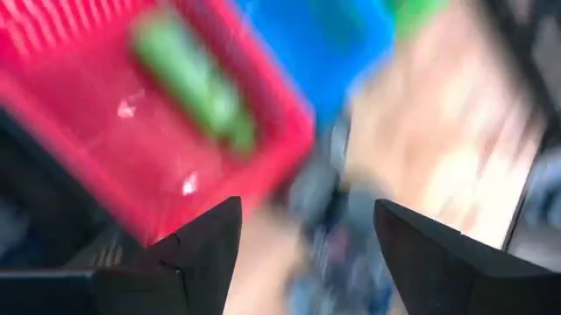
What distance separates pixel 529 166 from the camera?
1.416 feet

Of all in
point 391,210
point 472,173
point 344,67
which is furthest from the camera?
point 472,173

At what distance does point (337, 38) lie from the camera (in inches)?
9.94

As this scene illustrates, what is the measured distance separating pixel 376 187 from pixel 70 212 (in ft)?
0.79

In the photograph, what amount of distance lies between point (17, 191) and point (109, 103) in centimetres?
6.7

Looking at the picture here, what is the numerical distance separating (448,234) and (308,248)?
0.17m

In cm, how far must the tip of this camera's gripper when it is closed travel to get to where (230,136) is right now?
10.2

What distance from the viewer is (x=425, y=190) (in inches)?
12.22

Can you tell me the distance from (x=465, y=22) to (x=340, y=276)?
1.218 ft

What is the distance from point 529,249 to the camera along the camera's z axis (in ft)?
1.35

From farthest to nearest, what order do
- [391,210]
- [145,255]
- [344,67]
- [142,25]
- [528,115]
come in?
[528,115], [344,67], [142,25], [391,210], [145,255]

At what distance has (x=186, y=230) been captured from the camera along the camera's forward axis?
7.5 centimetres

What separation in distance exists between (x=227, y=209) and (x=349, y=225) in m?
0.18

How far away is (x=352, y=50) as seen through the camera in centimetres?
23.2

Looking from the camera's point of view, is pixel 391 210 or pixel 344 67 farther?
pixel 344 67

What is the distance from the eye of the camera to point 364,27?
23.6 cm

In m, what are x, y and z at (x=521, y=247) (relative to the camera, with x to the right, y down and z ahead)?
(0.338, 0.124, 0.398)

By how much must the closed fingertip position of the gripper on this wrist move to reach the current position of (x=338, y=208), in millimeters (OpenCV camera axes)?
(39, 24, 141)

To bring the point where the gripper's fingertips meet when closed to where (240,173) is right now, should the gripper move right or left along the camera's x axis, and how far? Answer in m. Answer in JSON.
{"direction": "left", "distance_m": 0.037}

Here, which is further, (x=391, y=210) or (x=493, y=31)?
(x=493, y=31)

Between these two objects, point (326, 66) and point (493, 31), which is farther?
point (493, 31)

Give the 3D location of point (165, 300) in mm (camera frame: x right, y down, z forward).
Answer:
(-22, 26, 52)

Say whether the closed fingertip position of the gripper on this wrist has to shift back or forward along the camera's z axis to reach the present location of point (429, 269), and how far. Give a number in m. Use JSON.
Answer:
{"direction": "back", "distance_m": 0.037}

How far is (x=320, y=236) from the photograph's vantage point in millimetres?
239

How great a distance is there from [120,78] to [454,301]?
7.91 inches

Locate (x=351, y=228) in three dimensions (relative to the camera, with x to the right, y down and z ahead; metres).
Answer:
(0.060, 0.060, 0.249)

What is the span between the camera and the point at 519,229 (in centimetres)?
40.1
